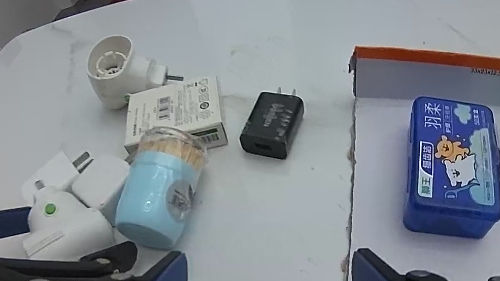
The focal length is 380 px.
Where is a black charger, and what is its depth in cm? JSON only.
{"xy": [268, 134], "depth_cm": 26.0}
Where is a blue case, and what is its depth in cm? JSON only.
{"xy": [454, 156], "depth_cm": 21.0}
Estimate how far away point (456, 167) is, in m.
0.206
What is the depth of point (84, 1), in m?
2.060
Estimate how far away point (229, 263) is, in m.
0.228
